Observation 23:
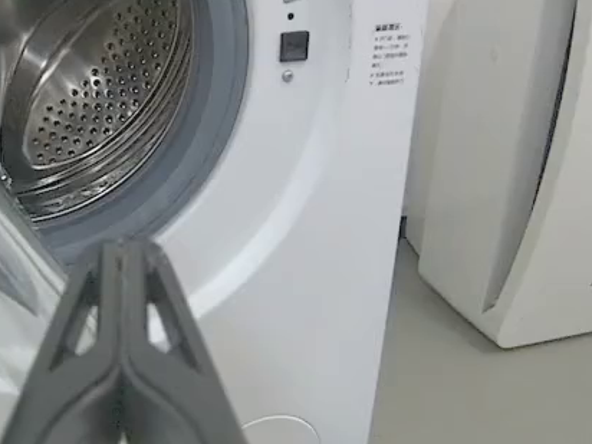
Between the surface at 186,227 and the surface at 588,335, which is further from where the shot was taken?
Between the surface at 588,335 and the surface at 186,227, the one lying at greater depth is the surface at 588,335.

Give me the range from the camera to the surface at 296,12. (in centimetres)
The distance from the camera to the surface at 296,12 is 51.7 cm.

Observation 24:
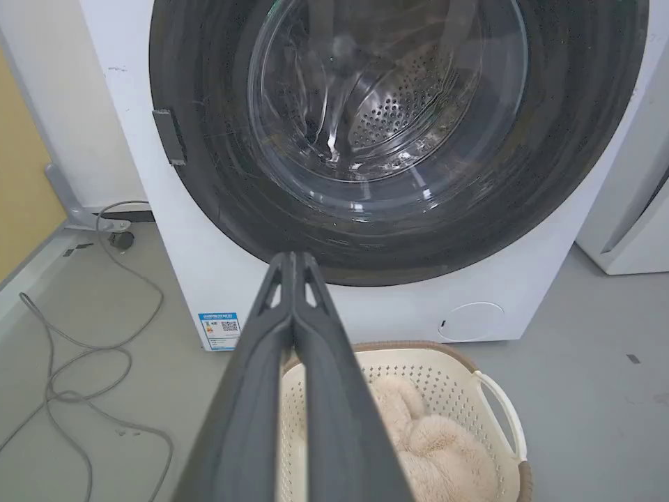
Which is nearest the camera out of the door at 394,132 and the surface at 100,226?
In this photo, of the door at 394,132 and the surface at 100,226, the one closer to the camera is the door at 394,132.

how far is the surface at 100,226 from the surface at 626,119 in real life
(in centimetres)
As the crow flies, the surface at 626,119 to the surface at 100,226 is 122.0 cm.

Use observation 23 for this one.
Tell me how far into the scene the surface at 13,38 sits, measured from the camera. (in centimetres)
Relative to the camera, the surface at 13,38 sits at a depth of 77.1 cm.

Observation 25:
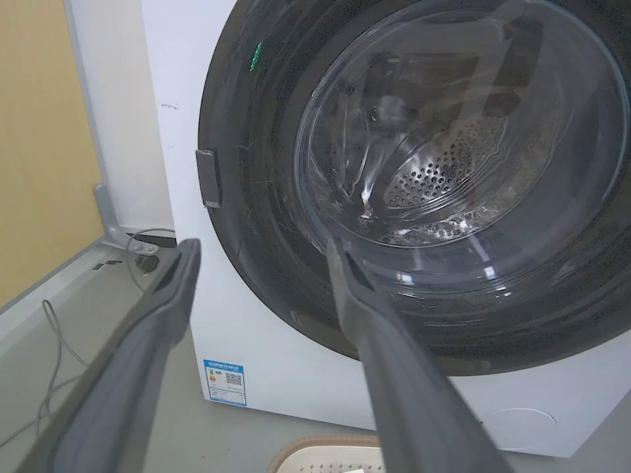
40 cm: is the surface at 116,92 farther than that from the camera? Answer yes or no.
Yes.

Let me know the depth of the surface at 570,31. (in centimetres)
The estimated depth of the surface at 570,31 from the camera is 27.9 cm.

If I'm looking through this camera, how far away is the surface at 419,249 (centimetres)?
The scene depth at the surface at 419,249 is 42.3 cm.

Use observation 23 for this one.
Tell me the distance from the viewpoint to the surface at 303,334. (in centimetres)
The image puts the surface at 303,334 at a depth of 62.9 cm.

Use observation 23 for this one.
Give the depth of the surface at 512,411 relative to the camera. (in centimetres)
In camera coordinates, the surface at 512,411 has a depth of 91.7 cm.

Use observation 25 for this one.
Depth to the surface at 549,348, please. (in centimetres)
The estimated depth of the surface at 549,348 from the camera is 37.3 cm.

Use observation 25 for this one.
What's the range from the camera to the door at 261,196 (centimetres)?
From the look of it, the door at 261,196 is 34.9 cm from the camera.

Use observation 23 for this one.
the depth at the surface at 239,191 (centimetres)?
The distance from the camera to the surface at 239,191 is 56.0 cm.

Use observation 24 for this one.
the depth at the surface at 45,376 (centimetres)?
The surface at 45,376 appears at a camera distance of 63.4 cm.

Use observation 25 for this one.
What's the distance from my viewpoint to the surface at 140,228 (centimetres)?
The surface at 140,228 is at a depth of 102.6 cm.

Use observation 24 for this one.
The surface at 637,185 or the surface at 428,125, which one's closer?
In the depth comparison of the surface at 428,125 and the surface at 637,185, the closer one is the surface at 428,125.

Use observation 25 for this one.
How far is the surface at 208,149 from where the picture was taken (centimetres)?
The camera is separated from the surface at 208,149 by 30.3 cm.

